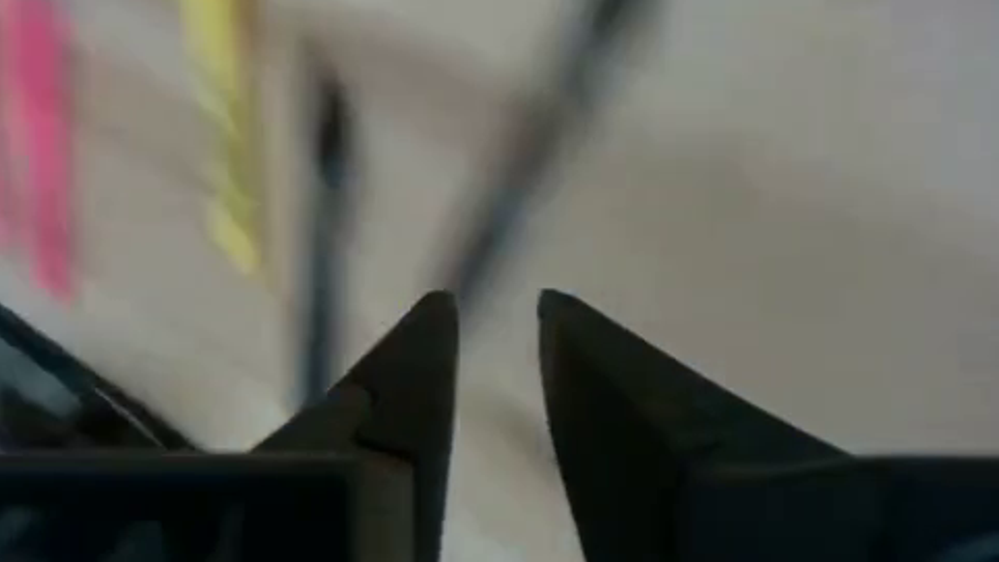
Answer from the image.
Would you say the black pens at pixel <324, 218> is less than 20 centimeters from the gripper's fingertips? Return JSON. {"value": true}
